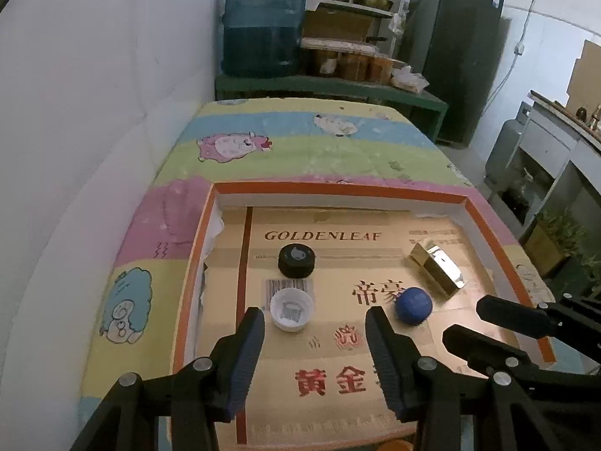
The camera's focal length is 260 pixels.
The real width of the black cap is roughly 29 mm.
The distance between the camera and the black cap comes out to 209 mm.
